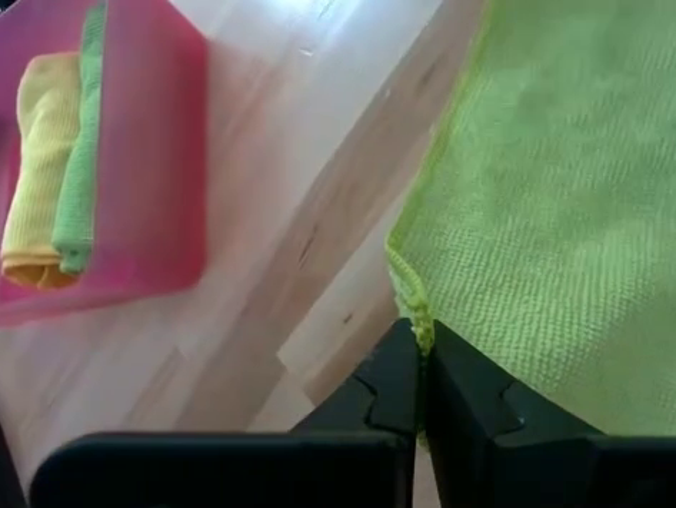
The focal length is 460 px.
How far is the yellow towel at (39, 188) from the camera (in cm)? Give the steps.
Real size ≈ 14.9 cm
Endpoints: (38, 286), (42, 56)
Size in the image = √((42 − 38)² + (286 − 56)²) = 230 px
Distance = focal length × real size ÷ size in the image = 460 × 14.9 ÷ 230 = 29.8 cm
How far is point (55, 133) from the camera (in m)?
0.278
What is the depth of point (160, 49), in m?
0.265
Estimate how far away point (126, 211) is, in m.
0.227
